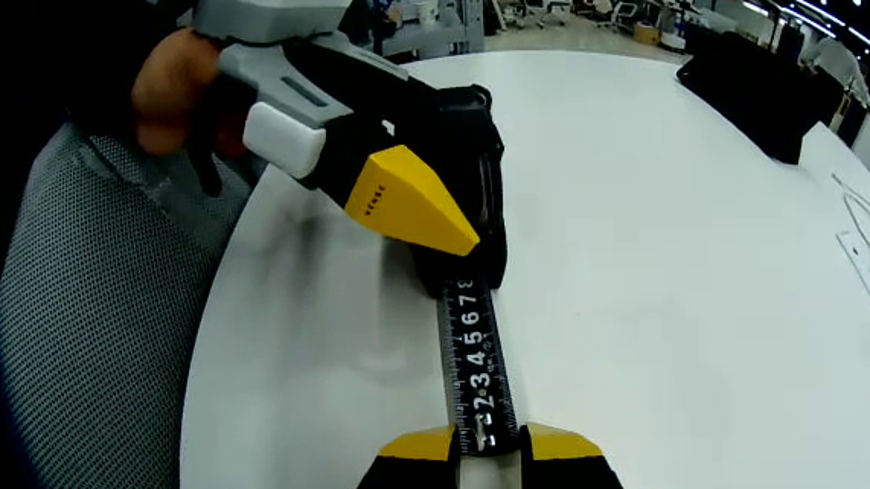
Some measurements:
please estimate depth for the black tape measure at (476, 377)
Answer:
0.123 m
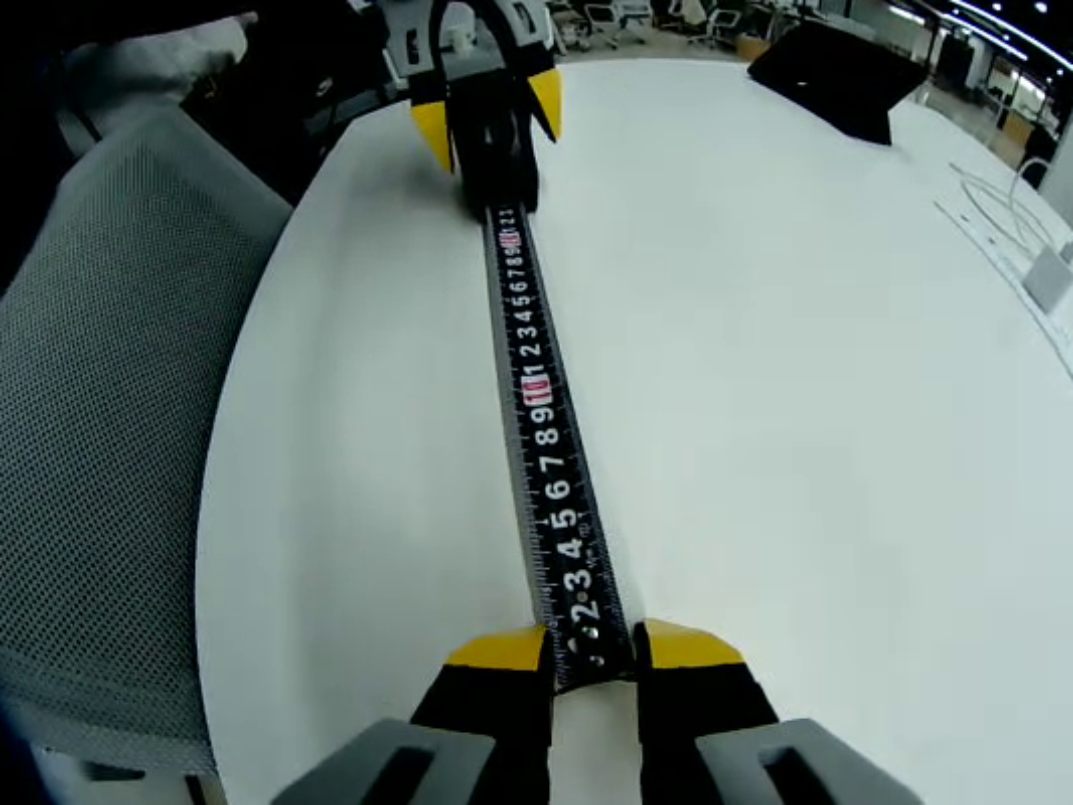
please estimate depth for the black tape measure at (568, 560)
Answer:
0.129 m
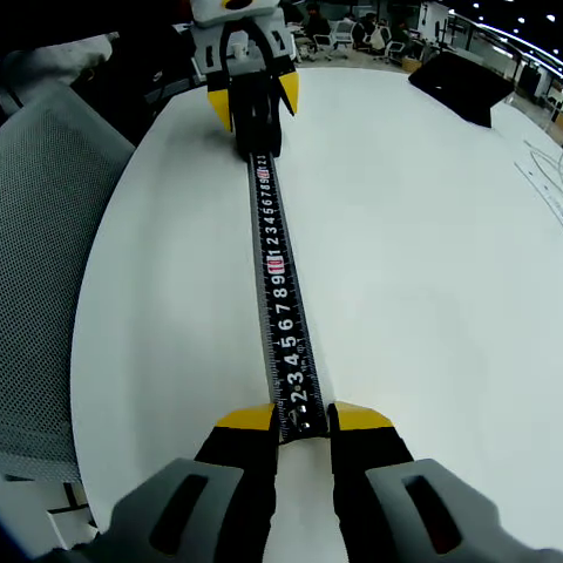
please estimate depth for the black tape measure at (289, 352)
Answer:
0.133 m
